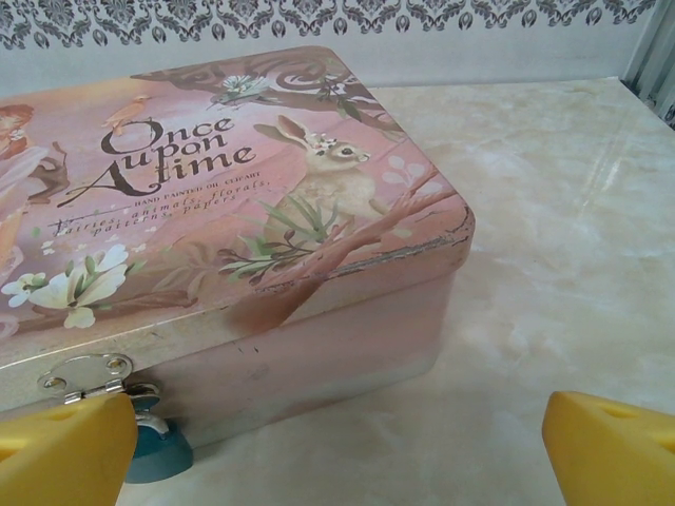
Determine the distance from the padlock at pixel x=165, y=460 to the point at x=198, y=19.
39.6 centimetres.
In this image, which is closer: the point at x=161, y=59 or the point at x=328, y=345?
The point at x=328, y=345.
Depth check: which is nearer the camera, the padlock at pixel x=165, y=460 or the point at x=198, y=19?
The padlock at pixel x=165, y=460.
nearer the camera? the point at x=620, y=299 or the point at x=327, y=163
The point at x=327, y=163.
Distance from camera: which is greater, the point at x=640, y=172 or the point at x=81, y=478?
The point at x=640, y=172.
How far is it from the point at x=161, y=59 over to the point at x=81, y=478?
44.0 centimetres.
